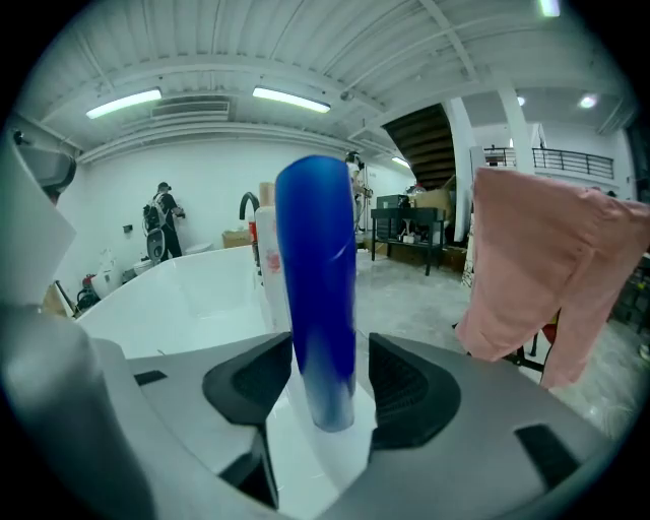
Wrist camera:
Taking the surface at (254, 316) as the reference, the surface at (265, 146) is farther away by 1.73m.
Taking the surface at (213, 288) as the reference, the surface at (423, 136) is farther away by 1.40m.
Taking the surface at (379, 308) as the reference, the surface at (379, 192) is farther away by 3.37m.
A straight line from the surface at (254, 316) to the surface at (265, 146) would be 3.39m long.
